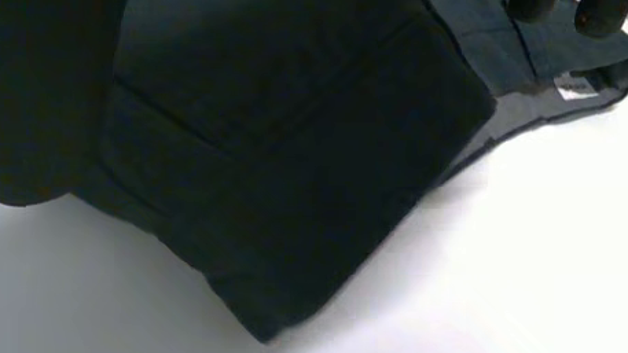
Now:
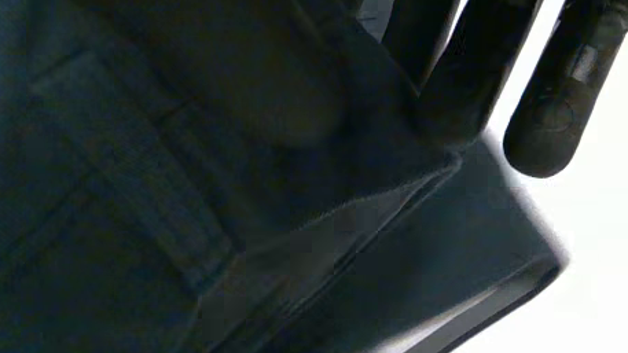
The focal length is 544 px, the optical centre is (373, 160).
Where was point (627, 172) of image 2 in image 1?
out of view
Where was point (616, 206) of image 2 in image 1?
[616, 187]
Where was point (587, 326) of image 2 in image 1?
[582, 279]
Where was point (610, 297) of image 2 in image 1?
[605, 261]
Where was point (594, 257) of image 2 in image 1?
[593, 223]
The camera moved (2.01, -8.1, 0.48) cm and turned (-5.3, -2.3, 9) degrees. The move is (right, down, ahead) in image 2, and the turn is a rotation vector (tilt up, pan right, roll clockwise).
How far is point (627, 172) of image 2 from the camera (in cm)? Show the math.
In image 1: out of view, so can't triangulate
Depth by eye ≈ 42.2 cm
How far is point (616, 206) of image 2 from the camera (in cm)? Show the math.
In image 1: (616, 187)
Lens distortion: small
Without the rotation = (616, 187) rotated by (5.3, 2.3, -9) degrees = (641, 96)
Shift in y = 96 - 206 = -110 px
Pixels from centre = 96 - 160 = -64 px
Depth = (focal length * move down - pixels from centre * move ahead) / shift = (544 * (-8.1) - (-64) * 0.48) / (-110) = (-4406.4 - (-30.72)) / (-110) = -4375.68 / (-110) = 39.8 cm
